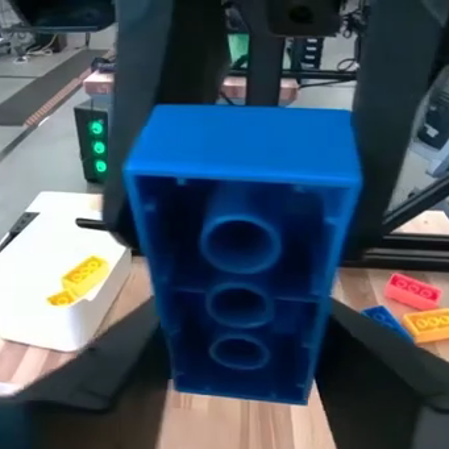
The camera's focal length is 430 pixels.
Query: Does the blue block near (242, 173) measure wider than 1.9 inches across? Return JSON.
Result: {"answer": false}
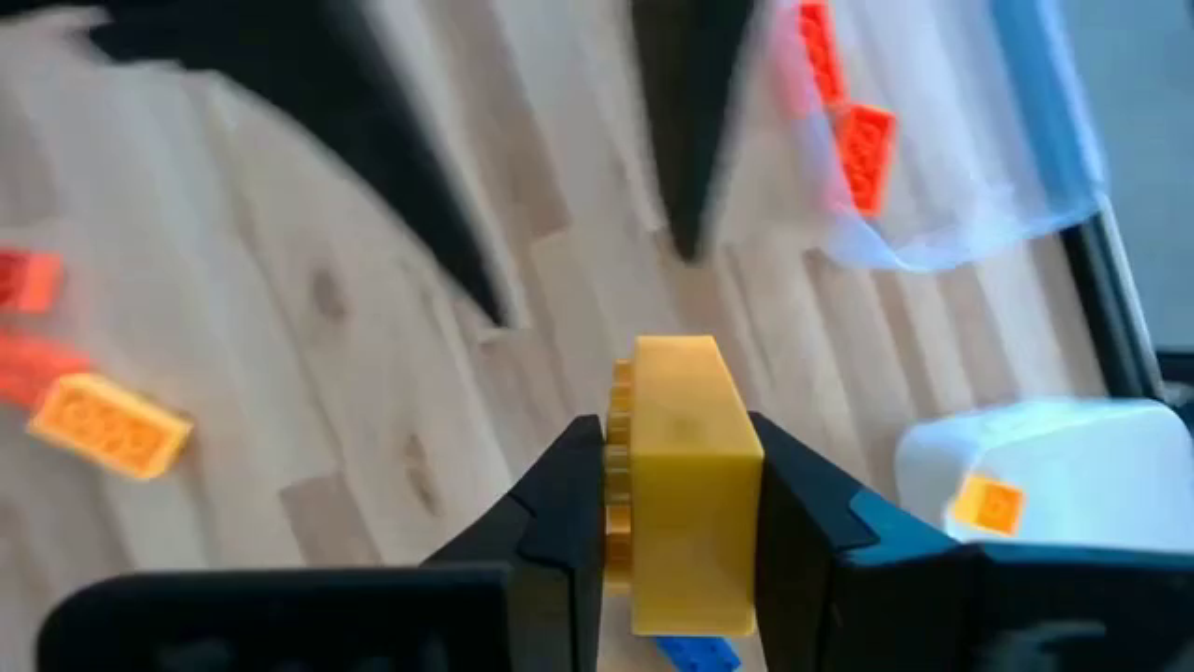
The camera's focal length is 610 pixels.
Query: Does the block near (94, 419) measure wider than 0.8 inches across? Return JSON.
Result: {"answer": true}
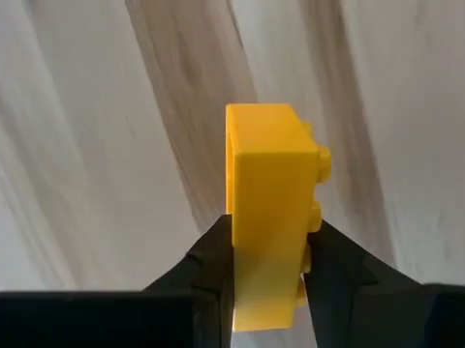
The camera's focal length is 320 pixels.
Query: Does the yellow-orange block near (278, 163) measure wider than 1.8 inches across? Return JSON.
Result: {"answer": false}
